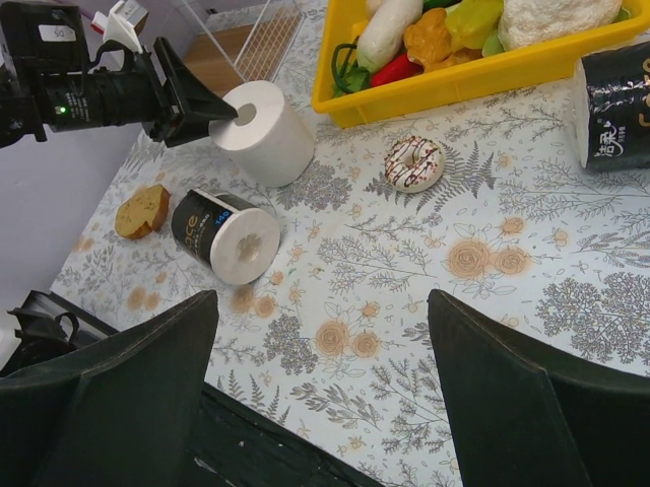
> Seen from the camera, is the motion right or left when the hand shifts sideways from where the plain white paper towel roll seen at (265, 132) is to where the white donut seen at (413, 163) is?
right
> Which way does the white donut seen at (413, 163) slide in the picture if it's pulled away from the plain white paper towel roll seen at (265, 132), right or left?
right
